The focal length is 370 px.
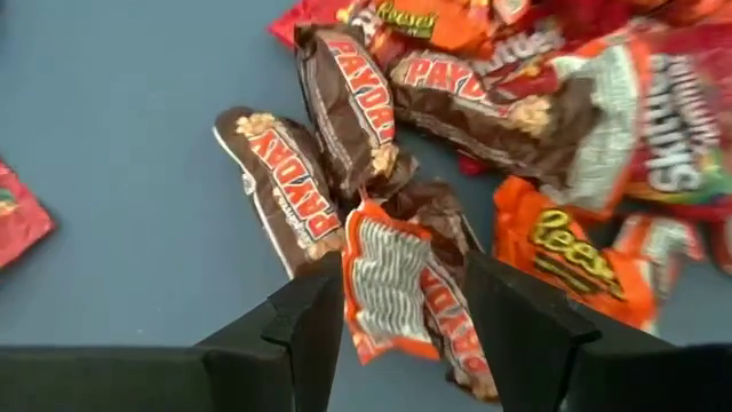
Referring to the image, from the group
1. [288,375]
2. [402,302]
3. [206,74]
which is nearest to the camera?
[288,375]

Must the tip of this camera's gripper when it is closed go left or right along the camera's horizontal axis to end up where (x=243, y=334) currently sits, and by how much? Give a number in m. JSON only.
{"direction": "left", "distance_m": 0.031}

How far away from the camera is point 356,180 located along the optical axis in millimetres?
148

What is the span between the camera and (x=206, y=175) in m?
0.181

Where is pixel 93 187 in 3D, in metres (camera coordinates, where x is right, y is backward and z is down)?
(-0.138, -0.184, -0.011)

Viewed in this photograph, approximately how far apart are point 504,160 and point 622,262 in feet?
0.181

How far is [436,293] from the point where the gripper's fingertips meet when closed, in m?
0.041

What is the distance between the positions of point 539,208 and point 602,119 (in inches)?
1.53

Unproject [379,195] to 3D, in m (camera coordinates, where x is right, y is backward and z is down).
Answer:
(0.004, -0.150, -0.006)

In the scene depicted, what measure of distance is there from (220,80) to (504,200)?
153 millimetres

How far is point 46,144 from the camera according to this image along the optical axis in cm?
19.1

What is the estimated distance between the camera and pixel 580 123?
0.137 metres

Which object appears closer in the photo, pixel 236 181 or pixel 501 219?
pixel 501 219

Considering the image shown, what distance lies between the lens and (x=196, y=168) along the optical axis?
0.182 meters

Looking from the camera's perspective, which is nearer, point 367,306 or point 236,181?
point 367,306

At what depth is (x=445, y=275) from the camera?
0.473 feet

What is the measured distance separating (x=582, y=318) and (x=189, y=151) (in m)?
0.181

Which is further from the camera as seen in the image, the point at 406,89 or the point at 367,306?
the point at 406,89

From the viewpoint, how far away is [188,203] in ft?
0.587

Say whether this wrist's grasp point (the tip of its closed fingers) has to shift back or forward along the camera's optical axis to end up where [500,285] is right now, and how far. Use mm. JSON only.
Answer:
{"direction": "back", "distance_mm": 29}

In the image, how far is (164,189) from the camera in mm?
181

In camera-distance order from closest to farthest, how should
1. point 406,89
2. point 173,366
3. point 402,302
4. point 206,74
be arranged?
point 173,366 < point 402,302 < point 406,89 < point 206,74

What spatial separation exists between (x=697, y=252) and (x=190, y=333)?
0.702 feet

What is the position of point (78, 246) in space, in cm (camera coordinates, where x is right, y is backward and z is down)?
(-14.1, -17.8, 1.8)

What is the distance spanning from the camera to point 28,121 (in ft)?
0.637

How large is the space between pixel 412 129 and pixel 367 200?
2.29 inches

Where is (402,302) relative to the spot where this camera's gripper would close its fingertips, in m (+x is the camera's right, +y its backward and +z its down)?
(0.002, -0.027, 0.015)
